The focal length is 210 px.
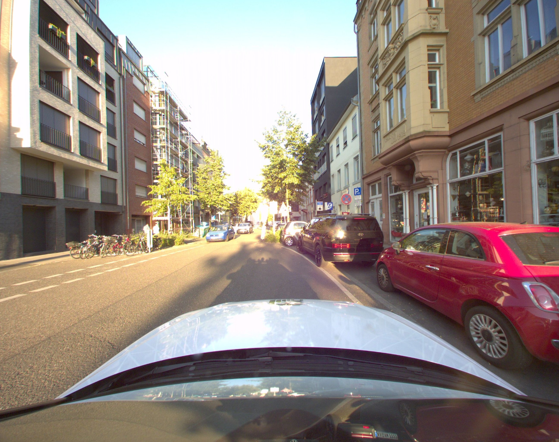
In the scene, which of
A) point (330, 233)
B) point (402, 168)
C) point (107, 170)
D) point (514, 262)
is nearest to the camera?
point (514, 262)

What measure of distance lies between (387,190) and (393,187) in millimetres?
492

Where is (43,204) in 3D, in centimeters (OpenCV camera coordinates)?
(-1413, -88, 1229)

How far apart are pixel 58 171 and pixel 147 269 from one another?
40.0 ft

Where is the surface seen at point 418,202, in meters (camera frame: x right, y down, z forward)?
(6.09, -0.78, 9.45)

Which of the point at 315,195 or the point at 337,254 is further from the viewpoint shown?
the point at 315,195

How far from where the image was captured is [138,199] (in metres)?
21.3

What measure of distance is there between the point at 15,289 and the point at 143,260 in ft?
12.5

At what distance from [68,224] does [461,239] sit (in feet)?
68.5

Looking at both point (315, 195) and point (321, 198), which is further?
point (315, 195)

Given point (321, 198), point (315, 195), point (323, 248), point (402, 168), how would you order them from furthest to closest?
point (315, 195)
point (321, 198)
point (402, 168)
point (323, 248)

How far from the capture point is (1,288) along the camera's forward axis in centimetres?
570

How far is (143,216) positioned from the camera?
75.8 ft

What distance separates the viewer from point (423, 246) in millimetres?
3775

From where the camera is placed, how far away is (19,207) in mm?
11199

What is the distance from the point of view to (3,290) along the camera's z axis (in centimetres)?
557

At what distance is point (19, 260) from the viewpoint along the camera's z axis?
10585 mm

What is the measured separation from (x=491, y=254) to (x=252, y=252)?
29.4ft

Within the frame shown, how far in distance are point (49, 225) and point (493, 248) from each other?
20170mm

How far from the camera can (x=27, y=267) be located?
29.5 ft

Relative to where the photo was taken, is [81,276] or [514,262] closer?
[514,262]

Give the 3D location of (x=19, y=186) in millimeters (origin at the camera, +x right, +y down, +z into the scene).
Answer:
(-14162, -1759, 11235)

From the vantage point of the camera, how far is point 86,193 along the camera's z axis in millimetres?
15346
